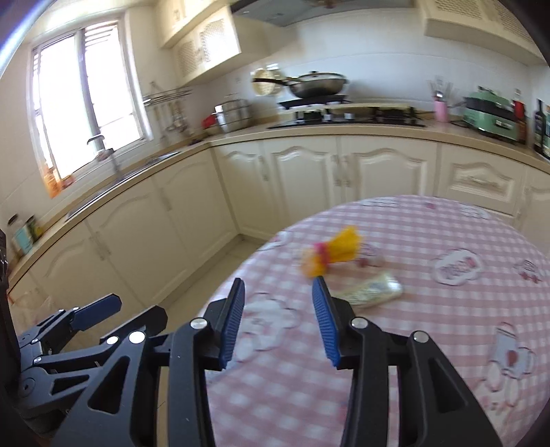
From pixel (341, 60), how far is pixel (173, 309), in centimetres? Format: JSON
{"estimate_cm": 184}
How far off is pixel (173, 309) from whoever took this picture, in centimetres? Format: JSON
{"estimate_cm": 112}
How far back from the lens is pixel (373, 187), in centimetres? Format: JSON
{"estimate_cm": 78}
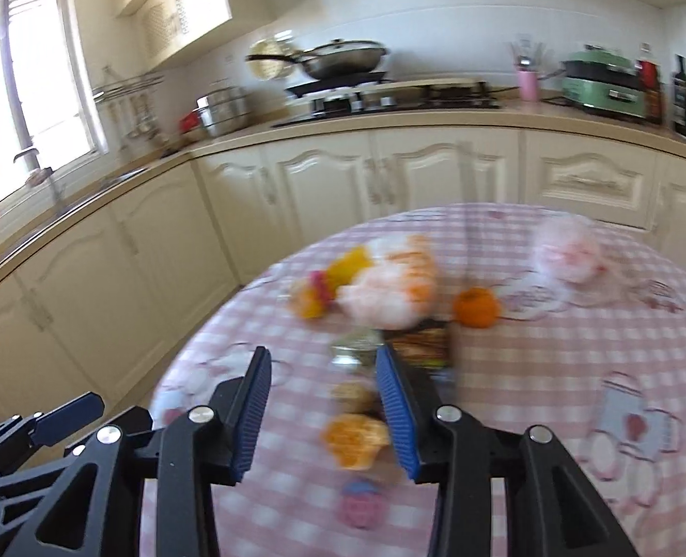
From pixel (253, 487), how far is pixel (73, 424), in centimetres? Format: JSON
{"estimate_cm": 12}
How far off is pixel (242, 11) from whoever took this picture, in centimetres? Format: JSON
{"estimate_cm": 97}
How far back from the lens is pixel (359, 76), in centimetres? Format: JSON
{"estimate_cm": 90}
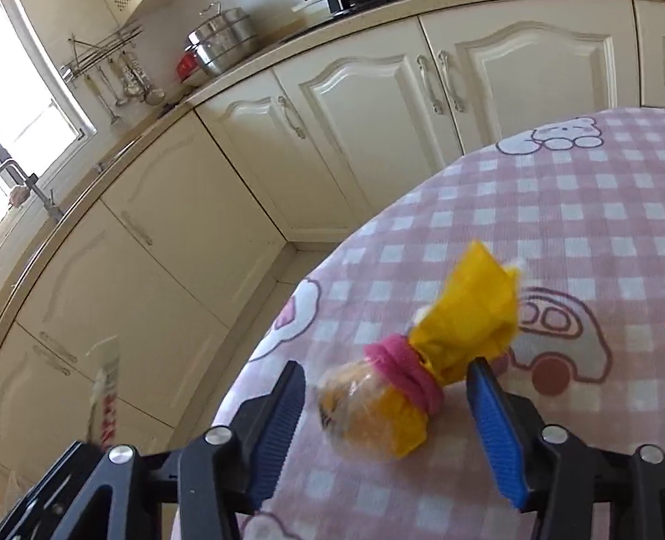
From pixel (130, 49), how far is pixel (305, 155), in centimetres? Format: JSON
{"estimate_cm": 116}
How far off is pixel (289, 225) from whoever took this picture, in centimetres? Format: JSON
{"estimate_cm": 133}
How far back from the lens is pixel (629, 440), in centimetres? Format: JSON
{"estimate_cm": 7}
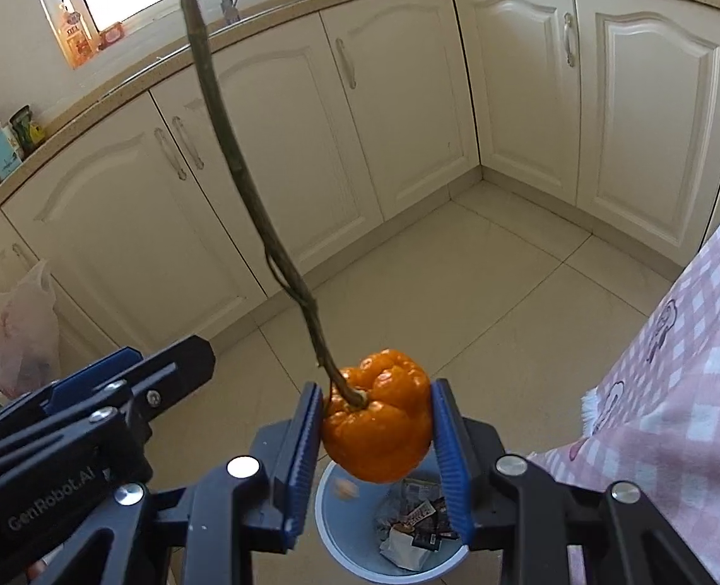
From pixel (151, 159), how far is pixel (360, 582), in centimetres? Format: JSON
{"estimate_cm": 96}
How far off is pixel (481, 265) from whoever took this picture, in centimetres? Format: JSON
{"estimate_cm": 107}
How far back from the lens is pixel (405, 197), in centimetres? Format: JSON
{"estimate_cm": 118}
